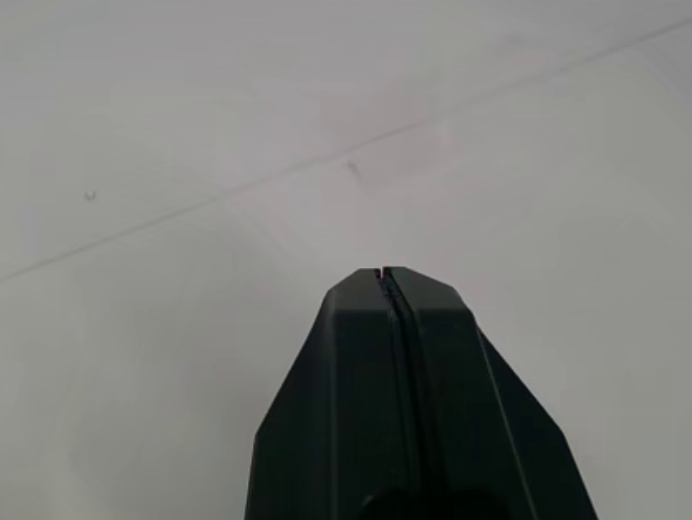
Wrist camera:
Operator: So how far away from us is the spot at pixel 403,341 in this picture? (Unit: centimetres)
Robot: I'd say 7.3 centimetres.
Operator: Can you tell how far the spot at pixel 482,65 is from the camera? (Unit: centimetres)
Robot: Close to 28.5 centimetres.
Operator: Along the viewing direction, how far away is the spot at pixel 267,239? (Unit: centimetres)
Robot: Close to 21.8 centimetres.
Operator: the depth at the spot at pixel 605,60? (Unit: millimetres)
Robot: Estimated at 279 millimetres.
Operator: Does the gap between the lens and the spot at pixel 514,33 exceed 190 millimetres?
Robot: Yes
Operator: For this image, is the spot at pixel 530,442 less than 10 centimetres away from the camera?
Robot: Yes
